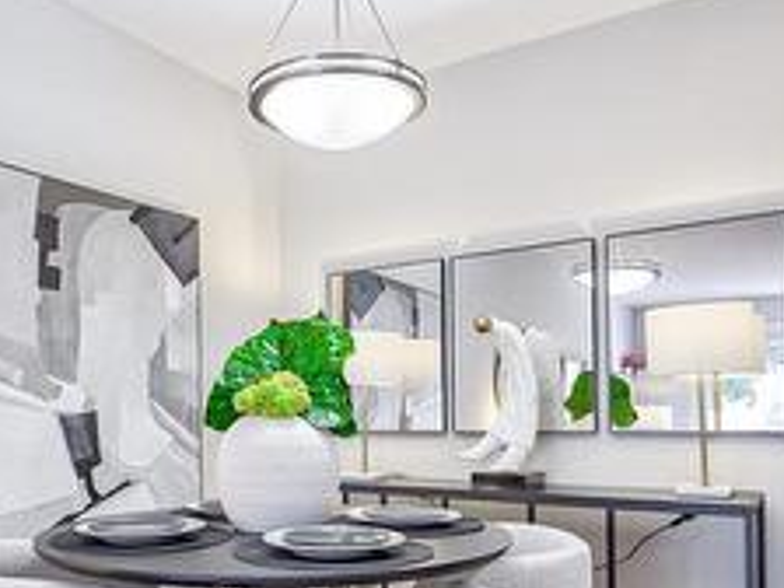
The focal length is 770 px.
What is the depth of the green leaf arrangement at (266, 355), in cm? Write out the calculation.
Endpoints: (206, 398), (352, 397)
Actual size ≈ 34.0 cm
Apparent size = √((352 - 206)² + (398 - 397)²) = 146 px
Depth = focal length · actual size / apparent size = 770 · 34.0 / 146 = 179.3 cm
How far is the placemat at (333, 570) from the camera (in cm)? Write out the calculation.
Endpoints: (234, 559), (430, 566)
Actual size ≈ 34.1 cm
Apparent size = √((430 - 234)² + (566 - 559)²) = 196 px
Depth = focal length · actual size / apparent size = 770 · 34.1 / 196 = 134.0 cm
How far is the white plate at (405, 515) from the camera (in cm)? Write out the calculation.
Endpoints: (346, 517), (466, 517)
Actual size ≈ 27.5 cm
Apparent size = 466 - 346 = 120 px
Depth = focal length · actual size / apparent size = 770 · 27.5 / 120 = 176.5 cm
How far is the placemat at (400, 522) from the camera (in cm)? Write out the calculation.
Endpoints: (339, 514), (484, 527)
Actual size ≈ 32.3 cm
Apparent size = √((484 - 339)² + (527 - 514)²) = 146 px
Depth = focal length · actual size / apparent size = 770 · 32.3 / 146 = 170.3 cm
